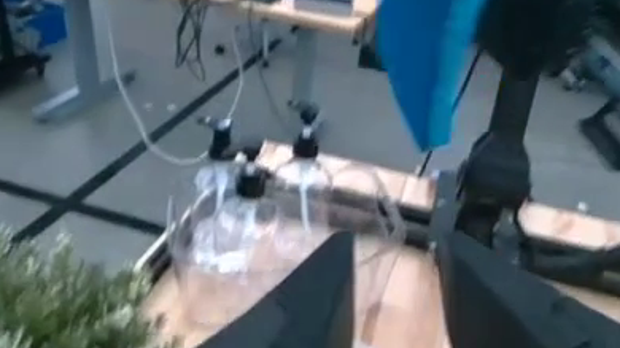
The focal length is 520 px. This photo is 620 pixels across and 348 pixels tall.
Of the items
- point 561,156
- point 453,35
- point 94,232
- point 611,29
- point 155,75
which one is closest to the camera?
point 453,35

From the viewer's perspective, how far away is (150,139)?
2598 mm

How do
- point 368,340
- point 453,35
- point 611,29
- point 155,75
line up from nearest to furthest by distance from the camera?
point 453,35 → point 611,29 → point 368,340 → point 155,75

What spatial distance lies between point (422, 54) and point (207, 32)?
12.207 feet

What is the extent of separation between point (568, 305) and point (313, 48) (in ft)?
9.044

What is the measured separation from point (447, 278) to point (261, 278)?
529mm

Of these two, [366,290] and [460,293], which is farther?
[366,290]

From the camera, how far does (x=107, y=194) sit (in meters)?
2.185

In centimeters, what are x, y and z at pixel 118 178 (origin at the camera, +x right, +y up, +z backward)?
(-81.9, -2.0, -229.1)

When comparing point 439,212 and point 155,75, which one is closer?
point 439,212

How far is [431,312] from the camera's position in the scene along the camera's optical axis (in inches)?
24.26

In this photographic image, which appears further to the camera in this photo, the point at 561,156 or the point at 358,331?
the point at 561,156

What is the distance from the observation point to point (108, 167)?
7.709 ft

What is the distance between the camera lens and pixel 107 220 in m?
2.050

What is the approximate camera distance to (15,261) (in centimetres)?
35.3

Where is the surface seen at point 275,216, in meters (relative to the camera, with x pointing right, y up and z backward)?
(-0.037, -0.048, -0.581)

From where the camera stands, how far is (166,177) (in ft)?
7.656

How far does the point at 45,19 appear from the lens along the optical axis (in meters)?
3.304

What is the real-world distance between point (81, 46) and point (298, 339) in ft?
9.967

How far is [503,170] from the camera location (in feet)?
2.020

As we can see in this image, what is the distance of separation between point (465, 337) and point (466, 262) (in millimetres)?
13

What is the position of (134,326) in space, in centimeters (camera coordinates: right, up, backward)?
(-11.9, -10.4, -36.3)

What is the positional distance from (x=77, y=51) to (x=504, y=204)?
8.776 ft
